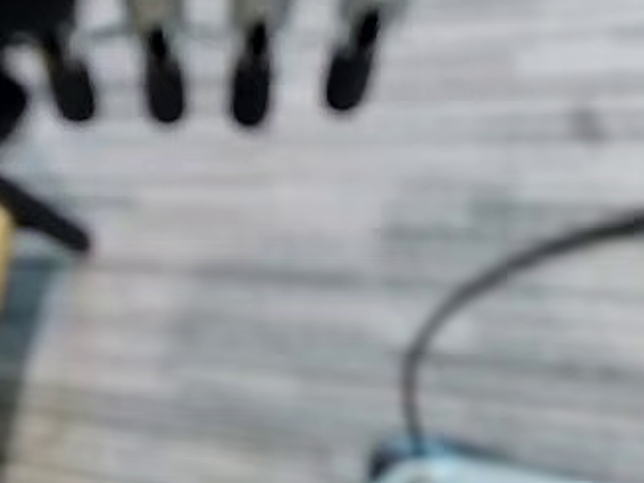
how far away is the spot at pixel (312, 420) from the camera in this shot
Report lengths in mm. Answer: In this image, the depth of the spot at pixel (312, 420) is roughly 539 mm.
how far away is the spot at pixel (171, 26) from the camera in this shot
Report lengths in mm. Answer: In this image, the depth of the spot at pixel (171, 26) is roughly 143 mm.
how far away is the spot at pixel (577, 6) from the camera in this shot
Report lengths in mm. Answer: In this image, the depth of the spot at pixel (577, 6) is roughly 637 mm.
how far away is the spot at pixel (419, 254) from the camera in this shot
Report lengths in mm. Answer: In this image, the depth of the spot at pixel (419, 254) is roughly 576 mm.
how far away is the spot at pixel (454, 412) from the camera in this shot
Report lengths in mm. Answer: In this image, the depth of the spot at pixel (454, 412) is roughly 528 mm.
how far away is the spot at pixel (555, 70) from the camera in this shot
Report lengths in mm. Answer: In this image, the depth of the spot at pixel (555, 70) is roughly 618 mm.
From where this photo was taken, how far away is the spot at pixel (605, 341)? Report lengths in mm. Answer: From the look of it, the spot at pixel (605, 341) is 532 mm from the camera.
